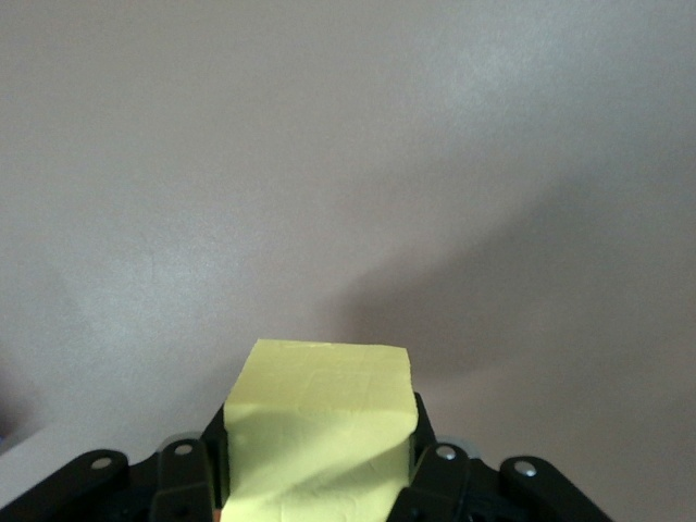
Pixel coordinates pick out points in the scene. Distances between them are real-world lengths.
- Please estimate how far point (x=438, y=127) lies from point (x=487, y=200).
- 2.0 inches
- Report the depth value at point (x=642, y=487).
- 10.7 inches
- Tell me the distance between the camera and point (x=438, y=127).
- 9.6 inches
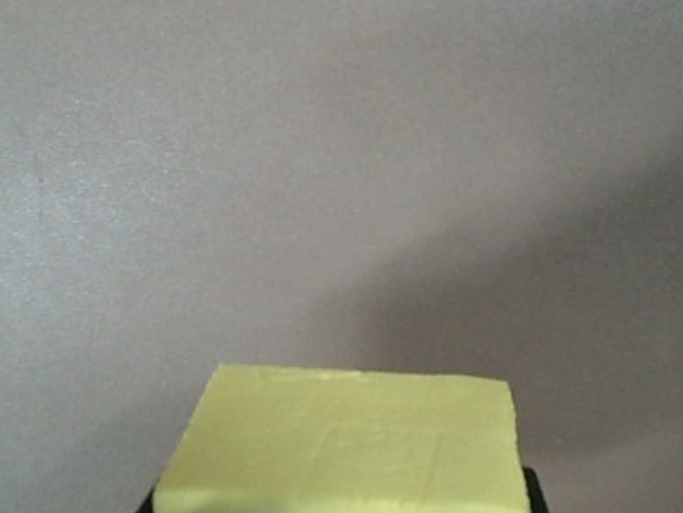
- Please estimate how far point (x=132, y=348) lies from point (x=484, y=251).
- 4.3 inches
- Report the depth value at point (x=457, y=130).
- 9.3 inches
- Tell me the distance between the camera and point (x=43, y=380).
- 10.0 inches
